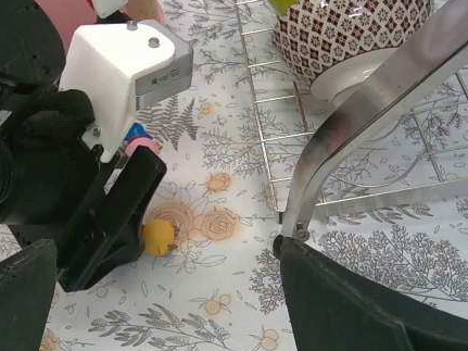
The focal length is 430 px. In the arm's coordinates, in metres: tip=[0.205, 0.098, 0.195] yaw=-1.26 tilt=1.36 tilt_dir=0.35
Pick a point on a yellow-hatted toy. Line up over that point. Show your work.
Yellow-hatted toy: at (157, 232)
Spot straight below the gripper: (215, 338)
Gap right in the picture ≈ -0.038 m
Gap up in the picture ≈ 0.076 m
Picture right, in the arm's axes = (cos(yaw), sin(yaw)) = (cos(-1.26), sin(-1.26)) = (0.306, -0.952)
Picture up, in the arm's axes = (-sin(yaw), cos(yaw)) = (0.952, 0.306)
Move = gap right · picture right + gap up · picture up = -0.038 · (0.306, -0.952) + 0.076 · (0.952, 0.306) = (0.061, 0.059) m
Goal = tip + move = (0.205, 0.098) + (0.061, 0.059) = (0.266, 0.157) m
Distance to move = √(0.061² + 0.059²) = 0.085 m
Lined up before moving (within 0.02 m)? 0.085 ≥ 0.02, so no
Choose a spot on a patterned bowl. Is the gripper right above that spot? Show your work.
Patterned bowl: at (341, 30)
Spot straight below the gripper: (215, 338)
Gap right in the picture ≈ 0.101 m
Gap up in the picture ≈ 0.169 m
Picture right, in the arm's axes = (cos(yaw), sin(yaw)) = (cos(-1.26), sin(-1.26)) = (0.306, -0.952)
Picture up, in the arm's axes = (-sin(yaw), cos(yaw)) = (0.952, 0.306)
Move = gap right · picture right + gap up · picture up = 0.101 · (0.306, -0.952) + 0.169 · (0.952, 0.306) = (0.192, -0.044) m
Goal = tip + move = (0.205, 0.098) + (0.192, -0.044) = (0.397, 0.054) m
Distance to move = √(0.192² + (-0.044)²) = 0.197 m
Lined up (within 0.02 m)? 0.197 ≥ 0.02, so no
